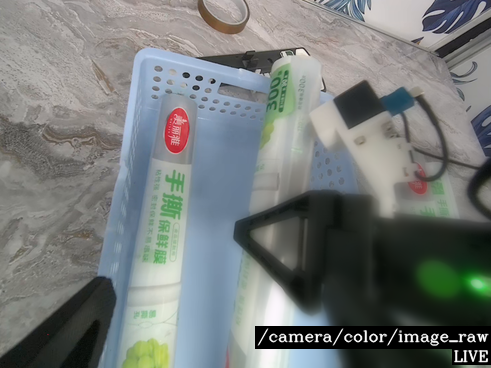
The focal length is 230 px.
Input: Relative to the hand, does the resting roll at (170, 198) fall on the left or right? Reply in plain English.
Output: I'd say left.
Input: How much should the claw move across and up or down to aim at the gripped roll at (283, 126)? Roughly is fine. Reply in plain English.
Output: The move is 6 centimetres to the right and 2 centimetres up.
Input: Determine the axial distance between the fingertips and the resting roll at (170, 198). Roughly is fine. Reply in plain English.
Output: 12 centimetres.
